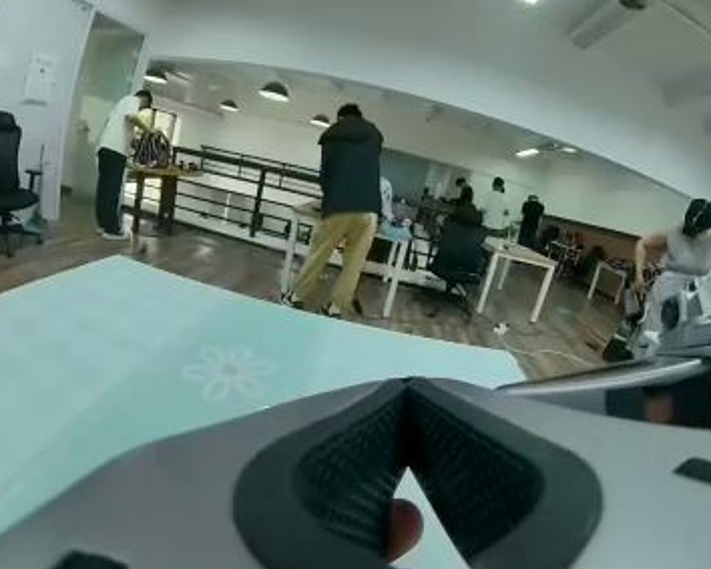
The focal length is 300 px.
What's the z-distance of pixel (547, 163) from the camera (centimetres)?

It's 430.1cm away.

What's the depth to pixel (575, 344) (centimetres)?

I'd estimate 263.6cm.

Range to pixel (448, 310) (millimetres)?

I'd estimate 2959mm.

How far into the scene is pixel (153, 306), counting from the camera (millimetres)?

The depth is 641mm.

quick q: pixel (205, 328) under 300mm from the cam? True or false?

false

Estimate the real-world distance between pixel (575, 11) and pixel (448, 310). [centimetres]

Straight line: 353.1cm.

